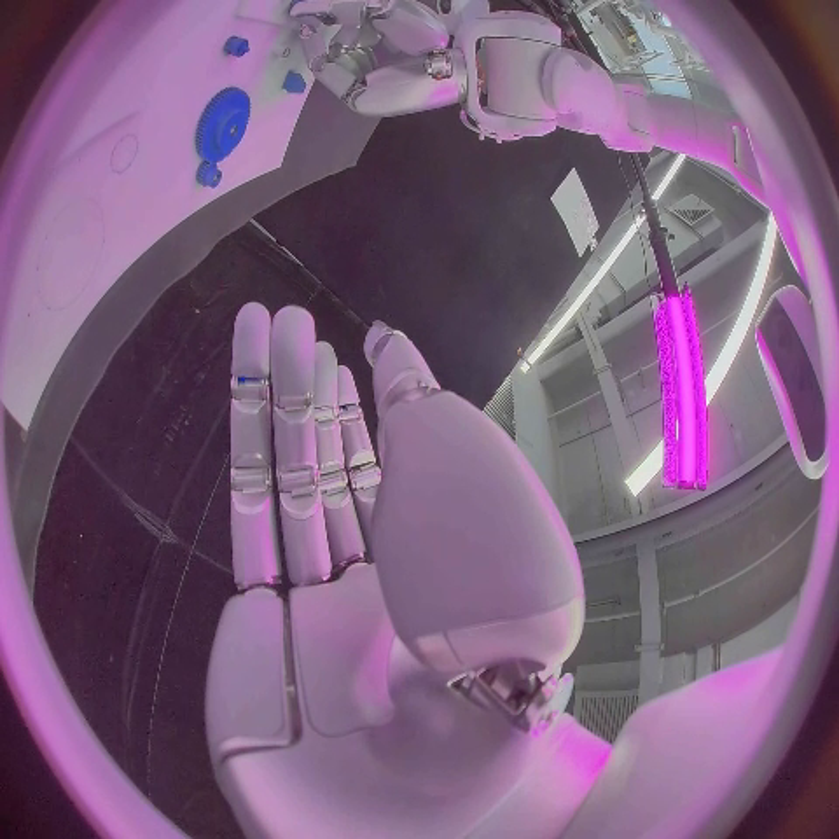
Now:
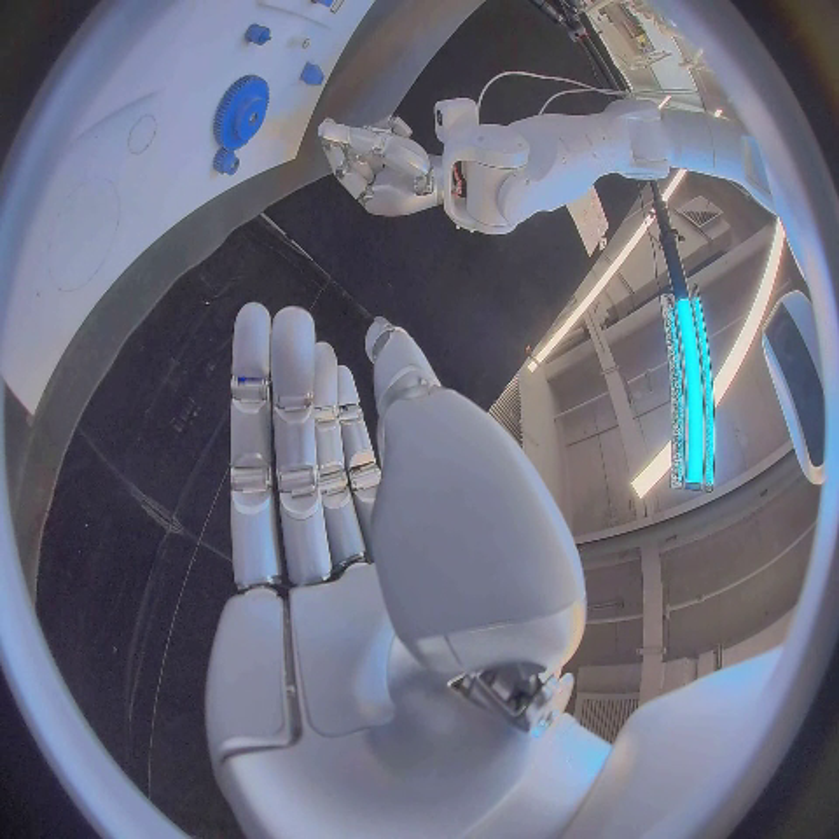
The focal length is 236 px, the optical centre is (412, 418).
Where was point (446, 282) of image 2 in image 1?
[437, 286]
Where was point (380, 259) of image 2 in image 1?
[370, 264]
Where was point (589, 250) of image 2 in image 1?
[580, 251]
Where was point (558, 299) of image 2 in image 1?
[549, 301]
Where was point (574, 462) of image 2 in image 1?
[568, 462]
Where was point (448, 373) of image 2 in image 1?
[443, 376]
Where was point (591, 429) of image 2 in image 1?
[585, 428]
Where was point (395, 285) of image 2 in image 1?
[386, 290]
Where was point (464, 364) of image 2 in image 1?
[455, 367]
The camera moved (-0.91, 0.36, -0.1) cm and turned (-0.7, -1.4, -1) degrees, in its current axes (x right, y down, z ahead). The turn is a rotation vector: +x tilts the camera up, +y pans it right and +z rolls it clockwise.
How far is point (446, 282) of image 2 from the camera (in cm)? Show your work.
Same point in image 1: (437, 286)
Lens distortion: too large to triangulate
Depth by eye ≈ 92.1 cm
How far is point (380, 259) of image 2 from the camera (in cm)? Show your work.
Same point in image 1: (370, 264)
Lens distortion: too large to triangulate
Depth by eye ≈ 84.0 cm
